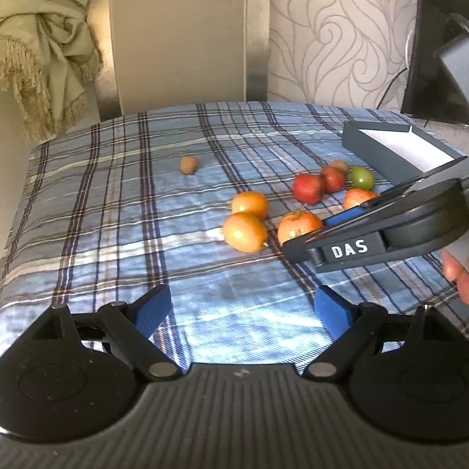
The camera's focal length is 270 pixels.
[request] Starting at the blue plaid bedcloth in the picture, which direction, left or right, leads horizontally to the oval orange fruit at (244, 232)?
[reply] right
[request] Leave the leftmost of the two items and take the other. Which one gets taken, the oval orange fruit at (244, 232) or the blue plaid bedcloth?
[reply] the oval orange fruit
